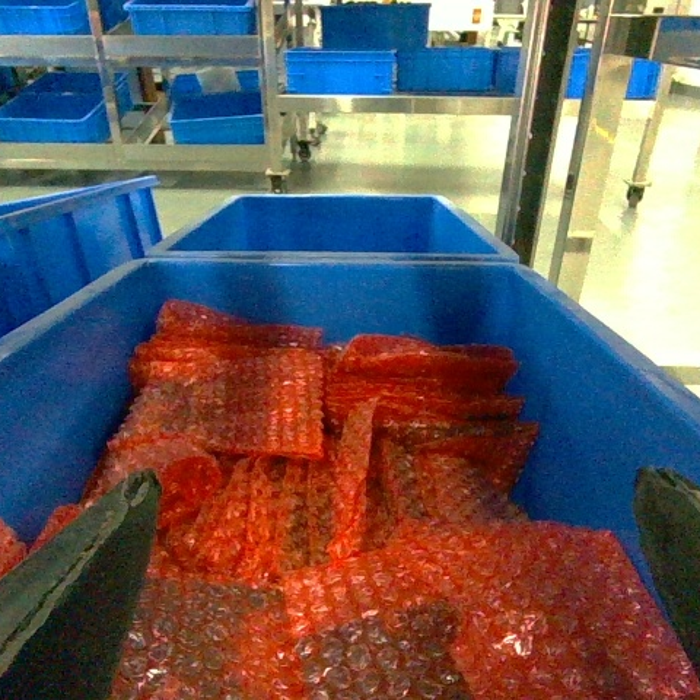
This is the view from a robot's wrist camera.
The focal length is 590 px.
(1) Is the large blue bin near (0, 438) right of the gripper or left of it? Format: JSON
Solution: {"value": "left"}
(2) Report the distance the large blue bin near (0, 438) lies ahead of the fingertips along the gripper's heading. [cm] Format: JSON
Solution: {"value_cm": 15.8}
